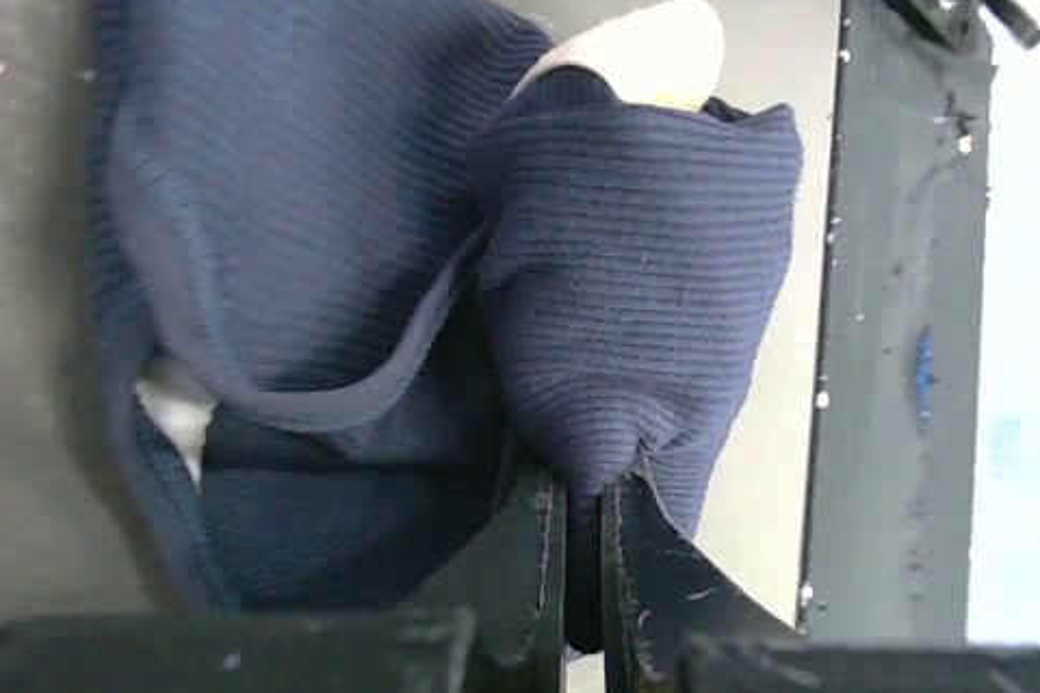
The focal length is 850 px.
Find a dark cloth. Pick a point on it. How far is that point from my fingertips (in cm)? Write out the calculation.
Where the fingertips would meet: pixel (586, 470), depth ≈ 14.9 cm
Dark cloth: pixel (404, 263), depth ≈ 12.0 cm
Forward = object depth - fingertip depth = 12.0 - 14.9 = -2.9 cm
Right of the fingertips ≈ -2.6 cm
Down from the fingertips ≈ -3.3 cm
Distance = sqrt(forward^2 + right^2 + down^2) = sqrt((-2.9)^2 + (-2.6)^2 + (-3.3)^2) = 5.1 cm
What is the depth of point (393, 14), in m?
0.120
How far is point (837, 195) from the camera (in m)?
0.245
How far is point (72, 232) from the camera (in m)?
0.101
